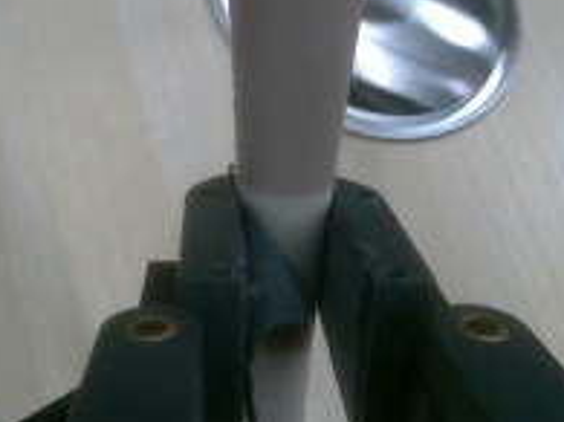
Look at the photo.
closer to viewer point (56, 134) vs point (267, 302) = Point (267, 302)
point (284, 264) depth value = 4 in
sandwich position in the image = Not visible
